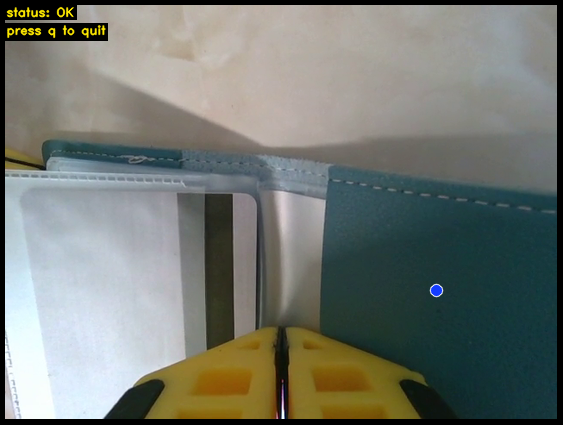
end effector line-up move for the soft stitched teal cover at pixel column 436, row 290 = right by 31mm / up by 29mm
